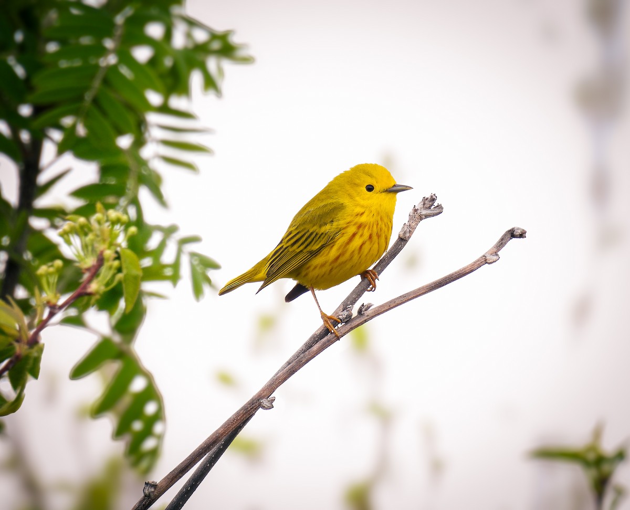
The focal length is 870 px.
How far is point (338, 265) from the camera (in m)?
0.661
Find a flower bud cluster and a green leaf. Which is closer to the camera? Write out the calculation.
Flower bud cluster: pixel (90, 248), depth ≈ 39.0 cm
Green leaf: pixel (127, 399), depth ≈ 53.1 cm
Comparison: 39.0 < 53.1
Answer: flower bud cluster
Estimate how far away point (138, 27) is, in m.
0.536
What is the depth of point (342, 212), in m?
0.695
